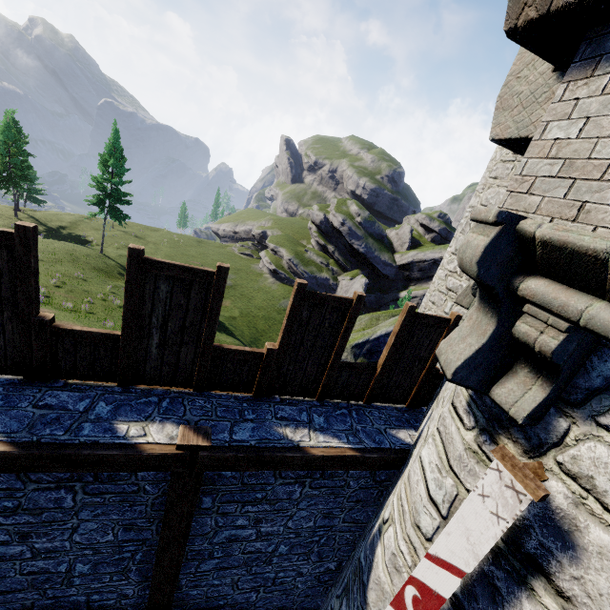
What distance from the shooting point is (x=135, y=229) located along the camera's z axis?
2191 inches

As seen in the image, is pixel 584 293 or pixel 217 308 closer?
pixel 584 293

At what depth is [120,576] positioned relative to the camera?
463 centimetres

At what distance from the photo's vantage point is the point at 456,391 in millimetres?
3443

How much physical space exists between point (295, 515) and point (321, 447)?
1.54 metres

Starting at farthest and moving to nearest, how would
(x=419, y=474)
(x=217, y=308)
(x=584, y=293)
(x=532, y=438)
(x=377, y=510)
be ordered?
(x=377, y=510) → (x=217, y=308) → (x=419, y=474) → (x=532, y=438) → (x=584, y=293)

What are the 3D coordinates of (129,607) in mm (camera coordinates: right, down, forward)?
(-2903, 4996, 5035)

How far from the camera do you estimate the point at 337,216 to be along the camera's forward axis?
1980 inches

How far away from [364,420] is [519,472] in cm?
318

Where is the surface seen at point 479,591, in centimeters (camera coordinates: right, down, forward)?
(144, 236, 252)

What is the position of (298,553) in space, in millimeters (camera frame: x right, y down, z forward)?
(-112, 4481, 5504)

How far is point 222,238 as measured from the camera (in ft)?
227

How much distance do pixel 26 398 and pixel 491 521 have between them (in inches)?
197

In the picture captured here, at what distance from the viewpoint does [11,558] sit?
156 inches

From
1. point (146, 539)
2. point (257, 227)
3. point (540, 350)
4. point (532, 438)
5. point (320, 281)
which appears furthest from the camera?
point (257, 227)

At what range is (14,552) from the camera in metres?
3.93

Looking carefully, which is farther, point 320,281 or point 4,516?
point 320,281

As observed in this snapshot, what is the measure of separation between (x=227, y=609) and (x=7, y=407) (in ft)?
18.0

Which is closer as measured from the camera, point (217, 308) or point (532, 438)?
point (532, 438)

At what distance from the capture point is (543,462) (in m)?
2.24

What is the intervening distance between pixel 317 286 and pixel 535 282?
4933 centimetres

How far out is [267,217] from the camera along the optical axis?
65125mm

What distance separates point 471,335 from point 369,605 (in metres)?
3.63
